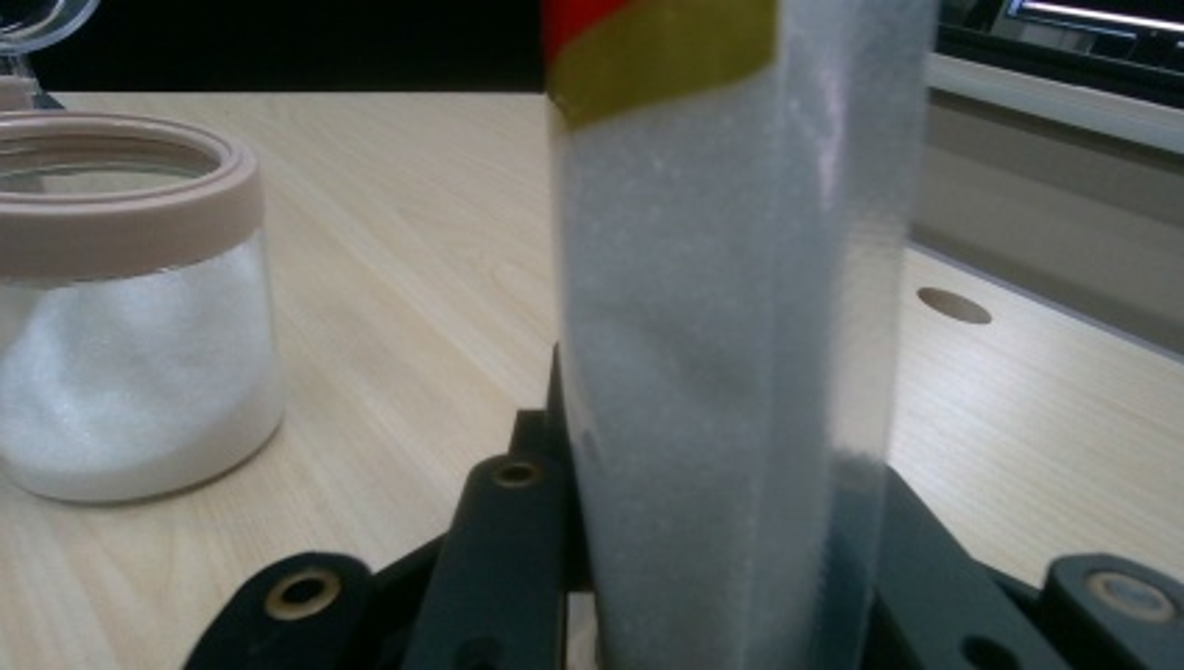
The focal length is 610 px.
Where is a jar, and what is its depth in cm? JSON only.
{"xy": [141, 397], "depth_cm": 16.3}
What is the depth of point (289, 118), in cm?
51.1
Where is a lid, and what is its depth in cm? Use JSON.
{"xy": [113, 230], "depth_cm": 13.5}
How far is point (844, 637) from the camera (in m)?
0.062
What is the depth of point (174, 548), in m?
0.172
